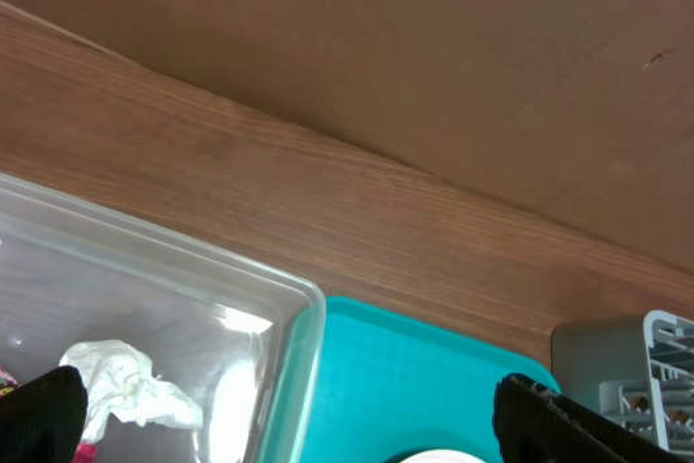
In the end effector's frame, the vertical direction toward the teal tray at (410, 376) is down.
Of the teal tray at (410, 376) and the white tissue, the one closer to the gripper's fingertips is the white tissue.
